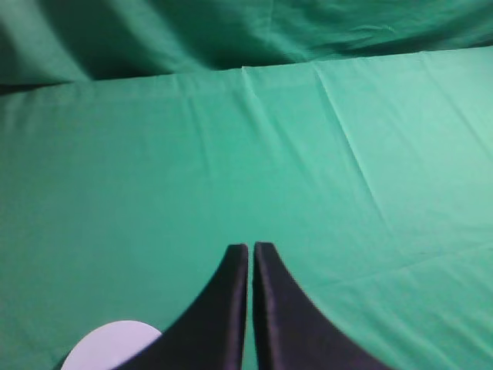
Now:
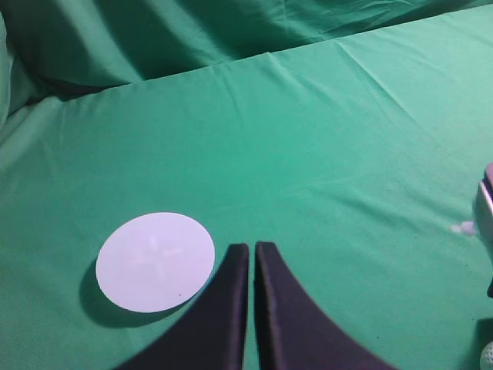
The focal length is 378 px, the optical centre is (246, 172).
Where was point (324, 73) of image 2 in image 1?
[300, 119]
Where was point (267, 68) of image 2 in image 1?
[239, 96]
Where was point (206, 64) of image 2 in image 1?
[169, 70]
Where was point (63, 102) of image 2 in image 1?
out of view
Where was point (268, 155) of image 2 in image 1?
[237, 238]
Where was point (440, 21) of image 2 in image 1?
[420, 62]
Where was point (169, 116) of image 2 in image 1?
[125, 155]
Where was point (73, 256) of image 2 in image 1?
[23, 367]
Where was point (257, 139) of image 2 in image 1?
[226, 212]
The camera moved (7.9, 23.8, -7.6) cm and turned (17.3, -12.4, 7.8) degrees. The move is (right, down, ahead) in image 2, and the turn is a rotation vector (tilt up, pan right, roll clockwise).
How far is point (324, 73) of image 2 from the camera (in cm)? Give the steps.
In image 1: (300, 119)
Lens distortion: small
With the camera's turn undone = (300, 119) rotated by (-17.3, 12.4, -7.8) degrees = (388, 221)
Disparity in y = 221 - 73 = 148 px
Pixels from centre = 221 - 172 = 49 px
Depth = (focal length × move down - pixels from centre × move ahead) / disparity = (378 × 23.8 - 49 × (-7.6)) / 148 = (8996.4 - (-372.4)) / 148 = 9368.8 / 148 = 63.3 cm
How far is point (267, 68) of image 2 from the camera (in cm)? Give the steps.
In image 1: (239, 96)
Lens distortion: small
With the camera's turn undone = (239, 96) rotated by (-17.3, 12.4, -7.8) degrees = (319, 207)
Disparity in y = 207 - 68 = 139 px
Pixels from centre = 207 - 172 = 35 px
Depth = (focal length × move down - pixels from centre × move ahead) / disparity = (378 × 23.8 - 35 × (-7.6)) / 139 = (8996.4 - (-266)) / 139 = 9262.4 / 139 = 66.6 cm
